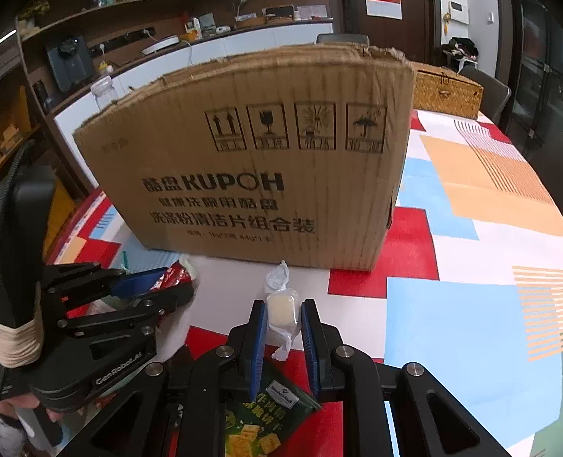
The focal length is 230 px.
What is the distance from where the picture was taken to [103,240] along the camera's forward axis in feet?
0.86

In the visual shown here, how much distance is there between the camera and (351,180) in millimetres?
111

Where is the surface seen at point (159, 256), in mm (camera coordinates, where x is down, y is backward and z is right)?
(27, -223, -129)

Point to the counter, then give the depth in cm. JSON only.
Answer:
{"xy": [471, 324], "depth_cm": 13.0}

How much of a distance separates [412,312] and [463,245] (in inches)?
3.75

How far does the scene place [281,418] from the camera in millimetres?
108

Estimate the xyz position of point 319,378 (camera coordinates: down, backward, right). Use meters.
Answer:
(0.049, -0.064, 0.012)

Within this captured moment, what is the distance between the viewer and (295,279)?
0.18 m

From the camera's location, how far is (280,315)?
12.0 centimetres

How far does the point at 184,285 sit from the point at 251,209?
0.264ft

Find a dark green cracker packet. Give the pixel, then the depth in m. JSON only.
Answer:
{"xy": [259, 427], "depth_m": 0.105}

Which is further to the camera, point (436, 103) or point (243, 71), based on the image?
point (436, 103)

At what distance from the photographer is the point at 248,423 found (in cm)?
10.7

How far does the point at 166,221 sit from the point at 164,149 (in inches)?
2.93

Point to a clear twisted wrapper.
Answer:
[282, 309]

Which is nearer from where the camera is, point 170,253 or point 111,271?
point 111,271

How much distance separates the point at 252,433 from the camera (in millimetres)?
102

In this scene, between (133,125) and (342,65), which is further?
(133,125)

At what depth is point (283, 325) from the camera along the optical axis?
0.384ft

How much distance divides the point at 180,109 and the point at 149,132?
2.9 centimetres
